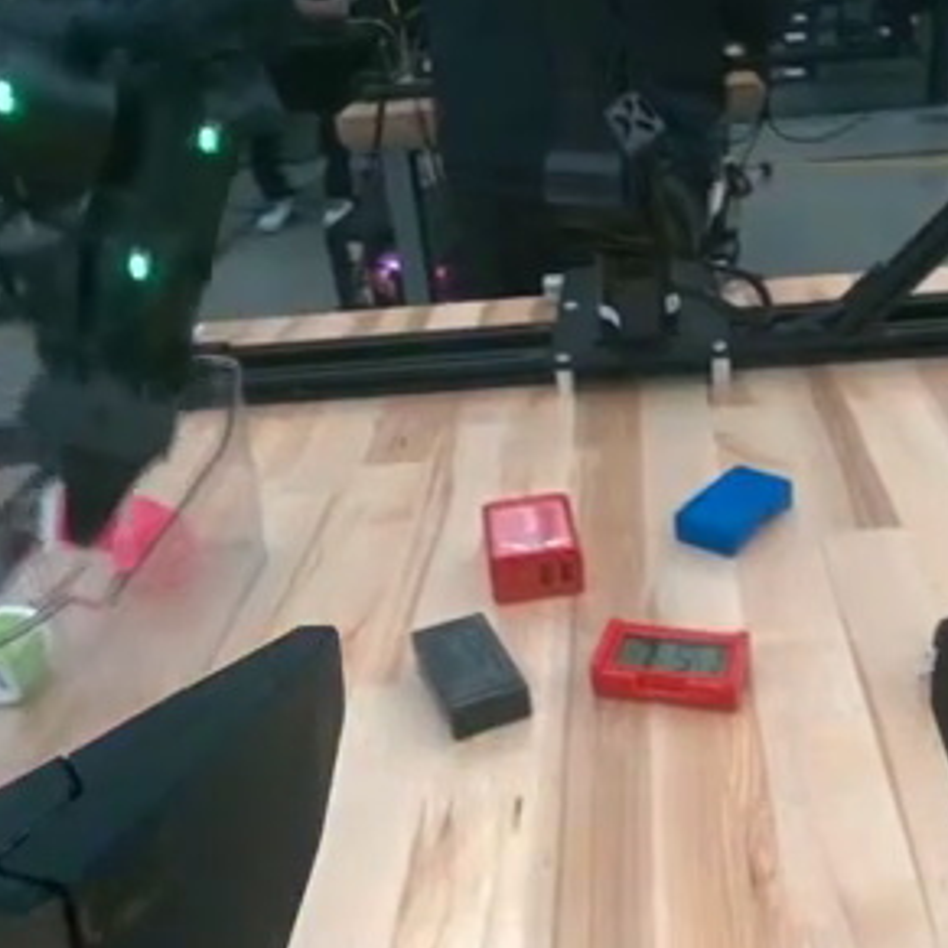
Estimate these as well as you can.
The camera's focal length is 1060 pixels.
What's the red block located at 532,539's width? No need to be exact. approximately 2 in
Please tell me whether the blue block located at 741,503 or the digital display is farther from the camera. the blue block
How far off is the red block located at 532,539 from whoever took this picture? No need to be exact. approximately 21 in
